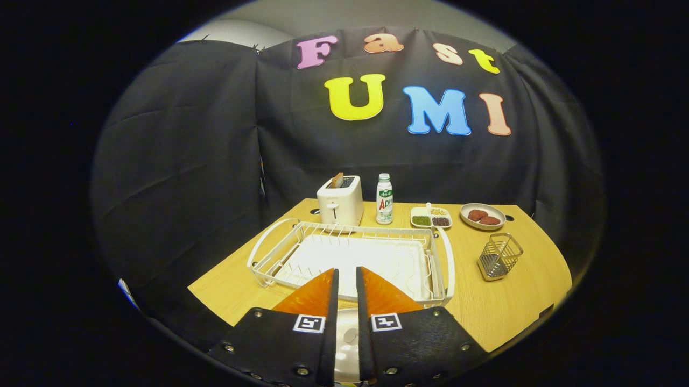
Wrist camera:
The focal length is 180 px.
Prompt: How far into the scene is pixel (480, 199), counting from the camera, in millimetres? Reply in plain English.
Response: From the lens, pixel (480, 199) is about 796 millimetres away.

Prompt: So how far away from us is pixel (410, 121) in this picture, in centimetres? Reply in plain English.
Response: Pixel (410, 121) appears at a camera distance of 74.8 centimetres.

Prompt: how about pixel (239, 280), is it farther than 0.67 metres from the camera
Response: No

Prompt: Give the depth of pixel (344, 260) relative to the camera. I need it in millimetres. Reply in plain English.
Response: Pixel (344, 260) appears at a camera distance of 439 millimetres.

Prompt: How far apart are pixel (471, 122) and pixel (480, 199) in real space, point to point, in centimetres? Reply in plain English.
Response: The actual distance between pixel (471, 122) and pixel (480, 199) is close to 48.7 centimetres.

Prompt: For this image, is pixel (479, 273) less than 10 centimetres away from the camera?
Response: No

